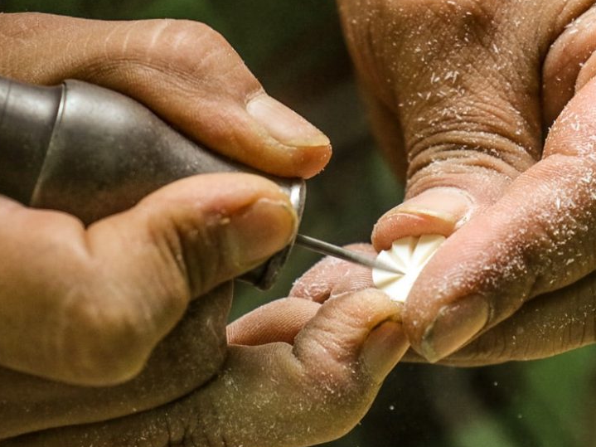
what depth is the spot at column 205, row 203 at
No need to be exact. 9 inches
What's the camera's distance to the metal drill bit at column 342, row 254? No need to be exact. 11 inches
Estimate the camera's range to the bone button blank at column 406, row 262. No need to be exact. 11 inches
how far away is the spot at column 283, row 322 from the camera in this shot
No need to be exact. 11 inches
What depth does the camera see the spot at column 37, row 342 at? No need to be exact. 9 inches
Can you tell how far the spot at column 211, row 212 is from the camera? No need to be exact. 9 inches
